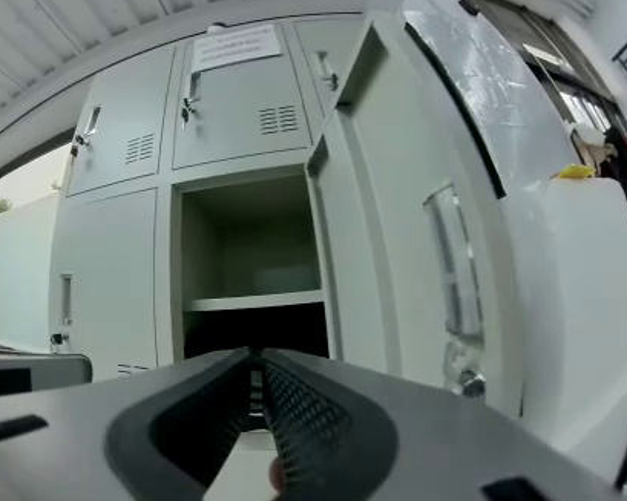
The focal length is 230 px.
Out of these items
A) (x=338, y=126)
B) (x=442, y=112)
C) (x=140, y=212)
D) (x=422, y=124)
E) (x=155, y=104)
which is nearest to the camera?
(x=442, y=112)

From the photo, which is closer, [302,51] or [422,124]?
[422,124]

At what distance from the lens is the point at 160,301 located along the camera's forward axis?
1.043 ft

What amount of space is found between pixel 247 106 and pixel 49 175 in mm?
2191

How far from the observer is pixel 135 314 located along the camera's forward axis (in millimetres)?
309

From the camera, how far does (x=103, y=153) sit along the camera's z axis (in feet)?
1.162

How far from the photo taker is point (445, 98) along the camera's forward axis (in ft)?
0.427

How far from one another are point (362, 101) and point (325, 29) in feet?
1.521

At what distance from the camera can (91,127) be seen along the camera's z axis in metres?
0.363

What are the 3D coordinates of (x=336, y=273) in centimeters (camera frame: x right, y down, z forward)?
(3.4, 3.4, 34.5)

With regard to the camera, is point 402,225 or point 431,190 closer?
point 431,190

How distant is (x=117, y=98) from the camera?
0.381 meters

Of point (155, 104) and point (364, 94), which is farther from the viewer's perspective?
point (155, 104)

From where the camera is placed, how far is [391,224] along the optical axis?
0.211m

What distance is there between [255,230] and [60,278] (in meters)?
0.577

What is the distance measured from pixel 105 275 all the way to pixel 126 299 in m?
0.071

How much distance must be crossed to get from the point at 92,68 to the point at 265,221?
1.727m

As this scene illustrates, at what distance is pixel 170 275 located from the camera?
0.329 meters

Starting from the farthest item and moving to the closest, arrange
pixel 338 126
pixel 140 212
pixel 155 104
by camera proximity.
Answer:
pixel 155 104 → pixel 140 212 → pixel 338 126

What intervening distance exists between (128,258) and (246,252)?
0.438 metres

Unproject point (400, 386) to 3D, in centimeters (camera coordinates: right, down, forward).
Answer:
(3.0, 4.4, 7.1)

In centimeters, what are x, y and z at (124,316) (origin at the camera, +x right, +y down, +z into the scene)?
(-31.5, 12.0, 30.7)

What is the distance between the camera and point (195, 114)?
0.384m
